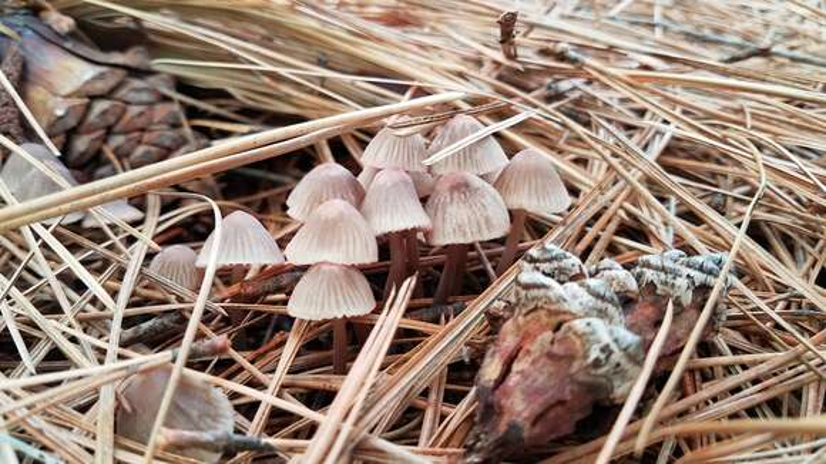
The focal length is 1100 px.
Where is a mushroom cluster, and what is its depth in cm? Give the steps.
Pixel: (390, 219)
Endpoints: (168, 276), (553, 168)
Size in the image = sqrt((553 - 168)^2 + (276 - 168)^2) = 400 px
True size: about 7.7 cm
Distance = focal length * true size / size in the image = 1100 * 7.7 / 400 = 21.2 cm
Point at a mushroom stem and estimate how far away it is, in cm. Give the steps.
Pixel: (396, 262)
Endpoints: (386, 298), (399, 232)
Size in the image = sqrt((399 - 386)^2 + (298 - 232)^2) = 67 px
True size: about 1.3 cm
Distance = focal length * true size / size in the image = 1100 * 1.3 / 67 = 21.3 cm
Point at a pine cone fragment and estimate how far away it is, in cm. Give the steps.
Pixel: (677, 289)
Endpoints: (645, 349), (698, 255)
Size in the image = sqrt((698 - 645)^2 + (349 - 255)^2) = 108 px
True size: about 1.9 cm
Distance = focal length * true size / size in the image = 1100 * 1.9 / 108 = 19.4 cm
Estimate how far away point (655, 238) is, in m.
0.240
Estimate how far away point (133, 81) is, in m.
0.273
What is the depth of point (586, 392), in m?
0.177
